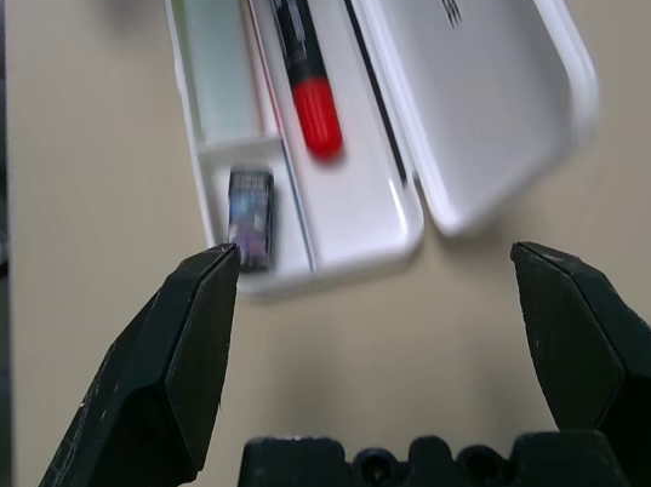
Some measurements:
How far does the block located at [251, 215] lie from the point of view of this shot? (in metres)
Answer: Close to 0.185 m.
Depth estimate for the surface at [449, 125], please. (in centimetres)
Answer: Approximately 17.8 cm.
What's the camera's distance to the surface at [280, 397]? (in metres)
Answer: I'd estimate 0.180 m.
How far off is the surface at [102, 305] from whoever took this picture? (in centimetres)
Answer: I'd estimate 18.6 cm.
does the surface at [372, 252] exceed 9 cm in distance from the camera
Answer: yes
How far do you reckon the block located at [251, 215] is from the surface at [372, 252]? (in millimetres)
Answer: About 50 mm, straight-line.
